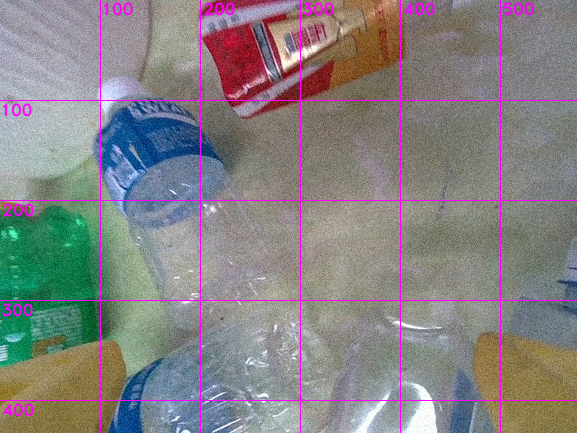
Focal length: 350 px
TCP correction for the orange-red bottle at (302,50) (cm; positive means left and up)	[-0.3, 7.4]
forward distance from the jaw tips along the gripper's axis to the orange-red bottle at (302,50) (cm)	10.8
